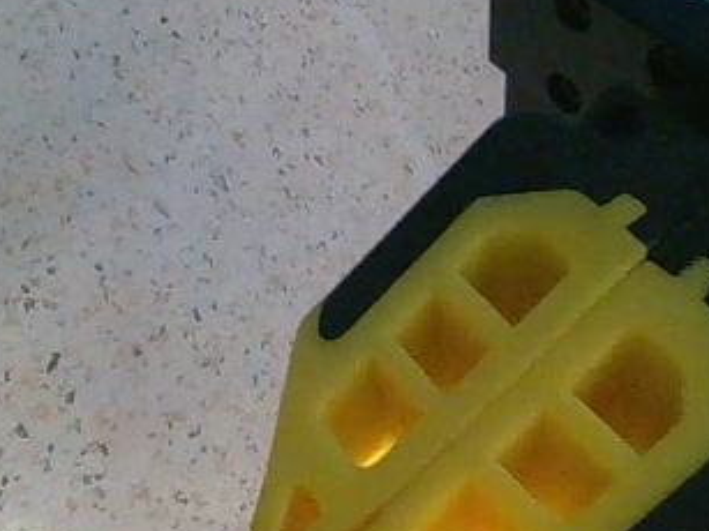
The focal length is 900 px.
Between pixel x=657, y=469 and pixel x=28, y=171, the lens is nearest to pixel x=657, y=469.
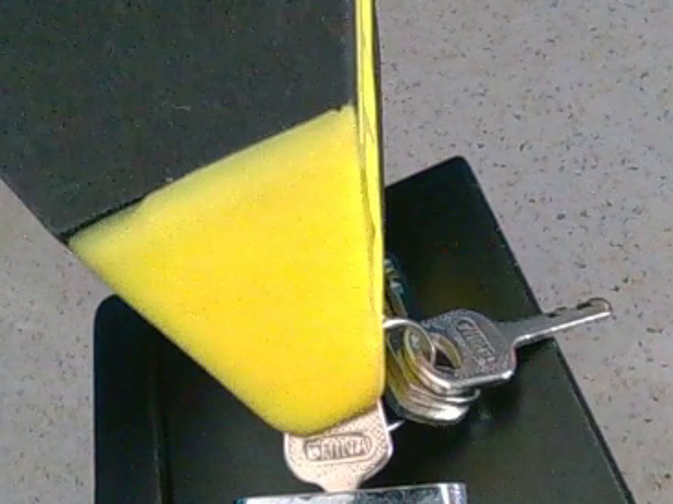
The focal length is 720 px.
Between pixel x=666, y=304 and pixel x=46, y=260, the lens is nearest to pixel x=666, y=304.
